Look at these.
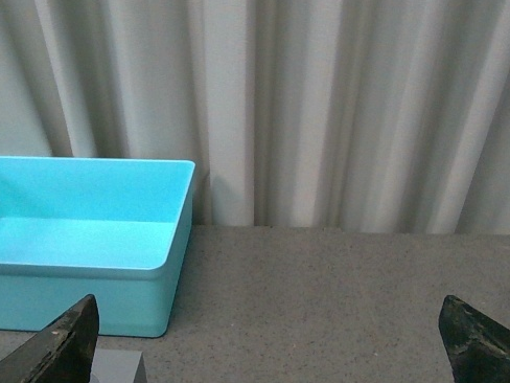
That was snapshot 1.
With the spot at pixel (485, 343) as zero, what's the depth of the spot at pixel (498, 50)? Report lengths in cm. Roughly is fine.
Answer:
44 cm
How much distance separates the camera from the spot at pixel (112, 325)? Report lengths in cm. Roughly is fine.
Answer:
41 cm
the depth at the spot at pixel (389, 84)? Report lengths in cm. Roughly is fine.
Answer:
56 cm
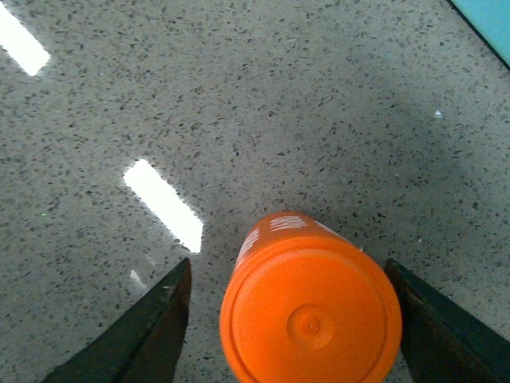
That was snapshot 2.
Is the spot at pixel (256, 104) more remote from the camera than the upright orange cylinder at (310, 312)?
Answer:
yes
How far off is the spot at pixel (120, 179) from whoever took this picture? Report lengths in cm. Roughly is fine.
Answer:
16 cm
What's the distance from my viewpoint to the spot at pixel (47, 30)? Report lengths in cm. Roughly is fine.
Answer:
16 cm
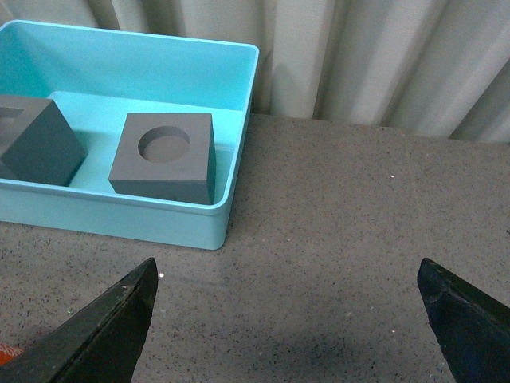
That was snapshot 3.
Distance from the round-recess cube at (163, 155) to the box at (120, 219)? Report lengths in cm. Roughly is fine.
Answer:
7 cm
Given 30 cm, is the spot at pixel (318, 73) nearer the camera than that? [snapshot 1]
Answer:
no
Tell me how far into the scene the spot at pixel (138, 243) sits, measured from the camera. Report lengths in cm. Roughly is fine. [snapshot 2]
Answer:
16 cm
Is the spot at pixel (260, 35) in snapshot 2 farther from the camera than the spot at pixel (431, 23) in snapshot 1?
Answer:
no
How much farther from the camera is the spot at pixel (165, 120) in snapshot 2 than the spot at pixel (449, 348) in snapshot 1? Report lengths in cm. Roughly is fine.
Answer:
6 cm
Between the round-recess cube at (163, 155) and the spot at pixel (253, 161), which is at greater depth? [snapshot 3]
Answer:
the spot at pixel (253, 161)
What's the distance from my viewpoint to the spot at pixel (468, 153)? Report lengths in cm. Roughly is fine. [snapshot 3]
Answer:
43 cm
